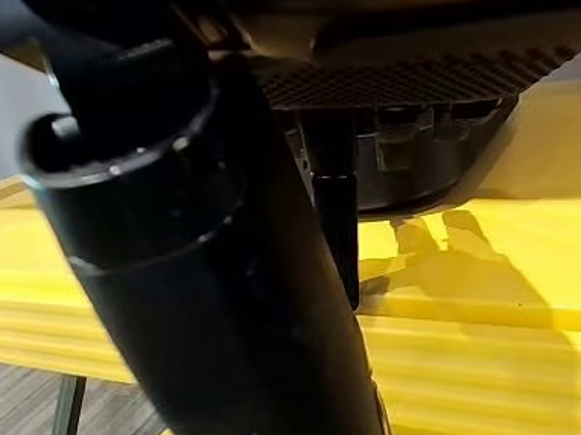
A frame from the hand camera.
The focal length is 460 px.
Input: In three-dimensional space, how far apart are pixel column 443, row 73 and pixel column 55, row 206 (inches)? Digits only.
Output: 2.0
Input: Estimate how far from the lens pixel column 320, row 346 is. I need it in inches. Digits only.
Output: 2.3
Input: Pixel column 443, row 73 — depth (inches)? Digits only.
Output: 2.6
